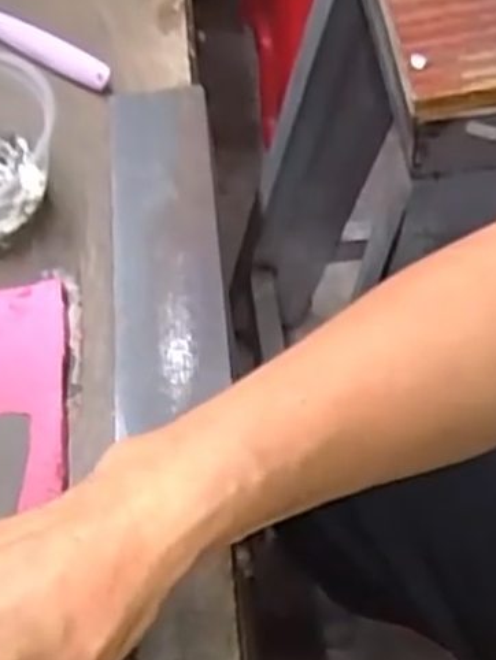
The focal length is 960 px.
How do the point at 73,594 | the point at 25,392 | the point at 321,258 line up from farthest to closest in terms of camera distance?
the point at 321,258 → the point at 25,392 → the point at 73,594

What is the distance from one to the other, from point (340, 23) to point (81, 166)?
1.242 ft

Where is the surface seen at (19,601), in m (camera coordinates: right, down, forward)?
(-0.066, 0.078, 0.272)

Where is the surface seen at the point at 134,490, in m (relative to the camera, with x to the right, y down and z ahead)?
(-0.035, 0.050, 0.296)

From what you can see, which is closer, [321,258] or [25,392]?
[25,392]

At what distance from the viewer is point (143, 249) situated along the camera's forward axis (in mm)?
439

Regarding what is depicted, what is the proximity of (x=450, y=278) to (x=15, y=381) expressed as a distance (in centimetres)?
18.3

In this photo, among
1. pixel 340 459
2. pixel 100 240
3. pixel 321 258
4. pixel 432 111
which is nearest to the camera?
pixel 340 459

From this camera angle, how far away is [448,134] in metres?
0.565

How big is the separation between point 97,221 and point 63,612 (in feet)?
0.758

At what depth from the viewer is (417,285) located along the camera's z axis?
1.129 feet

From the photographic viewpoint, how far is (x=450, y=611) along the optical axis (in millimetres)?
579

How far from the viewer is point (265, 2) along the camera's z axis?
5.483 ft

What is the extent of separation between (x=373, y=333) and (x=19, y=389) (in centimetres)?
15.5

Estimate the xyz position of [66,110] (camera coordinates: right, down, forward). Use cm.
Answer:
(-9.6, -11.6, 51.1)

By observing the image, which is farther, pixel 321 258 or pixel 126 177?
pixel 321 258

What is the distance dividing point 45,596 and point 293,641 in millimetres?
792

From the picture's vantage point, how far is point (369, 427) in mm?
318

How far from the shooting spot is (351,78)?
849mm

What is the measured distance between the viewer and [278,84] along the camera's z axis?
148.3cm

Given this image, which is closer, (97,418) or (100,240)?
(97,418)

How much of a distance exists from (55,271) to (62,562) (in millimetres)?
191

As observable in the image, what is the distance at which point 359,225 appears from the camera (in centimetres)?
112.3
